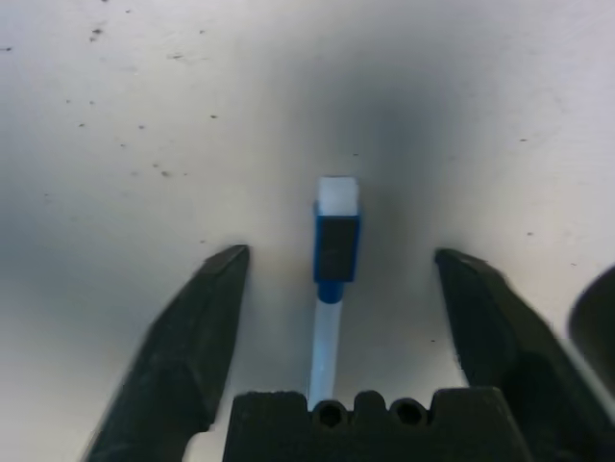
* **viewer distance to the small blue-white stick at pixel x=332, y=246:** 11.6 cm
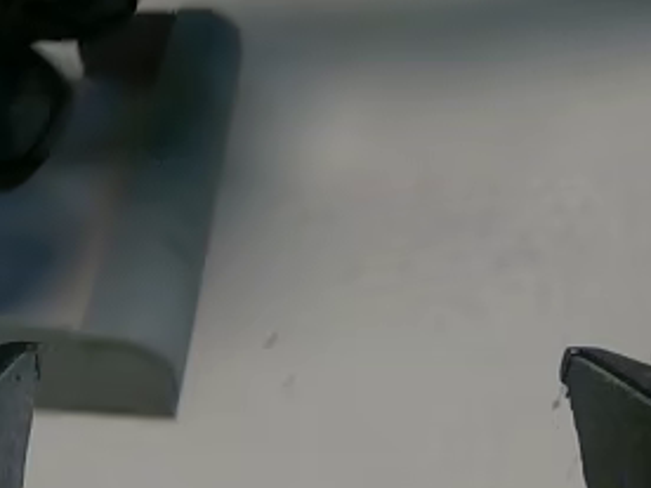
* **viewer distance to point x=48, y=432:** 20.5 cm
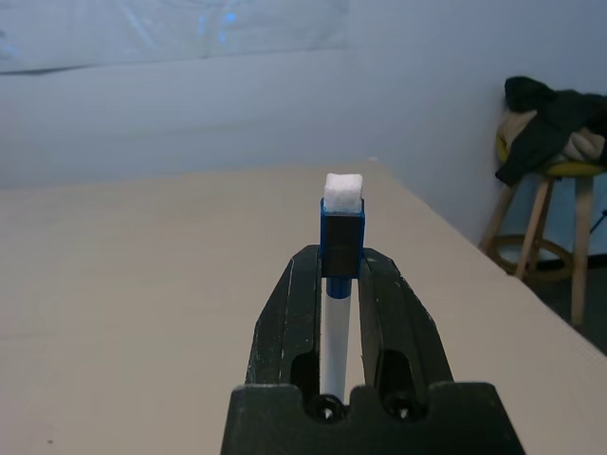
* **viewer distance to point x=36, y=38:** 107.4 cm
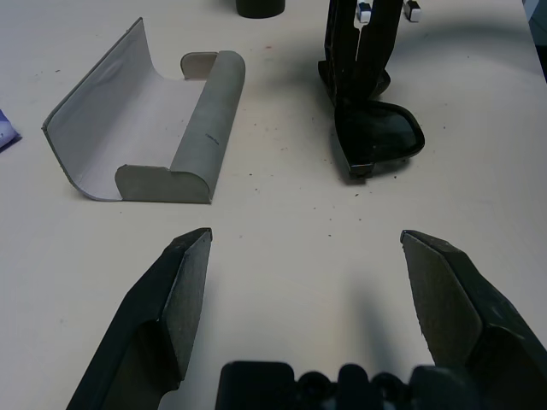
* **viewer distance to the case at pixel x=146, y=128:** 24.8 cm
